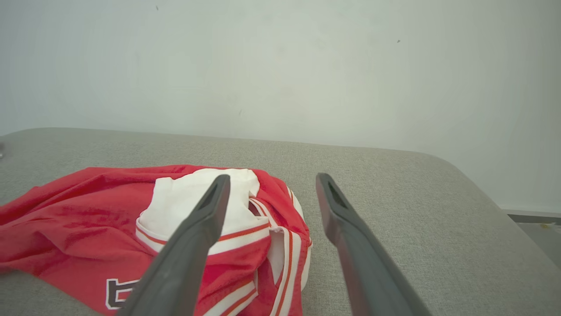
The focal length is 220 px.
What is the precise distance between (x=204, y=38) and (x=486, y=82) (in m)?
0.734

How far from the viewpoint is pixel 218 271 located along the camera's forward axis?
17.4 centimetres

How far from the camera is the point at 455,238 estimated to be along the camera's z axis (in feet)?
0.887

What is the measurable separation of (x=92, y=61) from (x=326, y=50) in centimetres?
63.8

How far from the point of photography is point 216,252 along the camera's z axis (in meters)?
0.176

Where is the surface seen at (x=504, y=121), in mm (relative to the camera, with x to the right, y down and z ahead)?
(636, -150, 583)

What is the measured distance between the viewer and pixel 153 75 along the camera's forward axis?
1.922 ft

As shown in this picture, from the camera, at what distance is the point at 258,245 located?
0.590 ft

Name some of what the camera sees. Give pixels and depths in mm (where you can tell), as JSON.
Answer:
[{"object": "garment", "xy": [79, 219], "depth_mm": 217}, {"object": "floor", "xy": [535, 228]}]

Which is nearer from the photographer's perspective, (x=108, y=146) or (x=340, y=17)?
(x=108, y=146)

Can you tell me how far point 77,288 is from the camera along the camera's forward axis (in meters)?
0.194

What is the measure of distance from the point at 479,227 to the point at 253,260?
1.058ft

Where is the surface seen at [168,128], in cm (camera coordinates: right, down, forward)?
(-35.4, -14.4, 67.1)

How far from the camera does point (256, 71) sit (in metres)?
0.566

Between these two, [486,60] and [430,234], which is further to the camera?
[486,60]

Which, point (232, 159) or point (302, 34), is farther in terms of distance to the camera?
point (302, 34)

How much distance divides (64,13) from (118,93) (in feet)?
0.731

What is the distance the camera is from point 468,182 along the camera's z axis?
40.1 cm
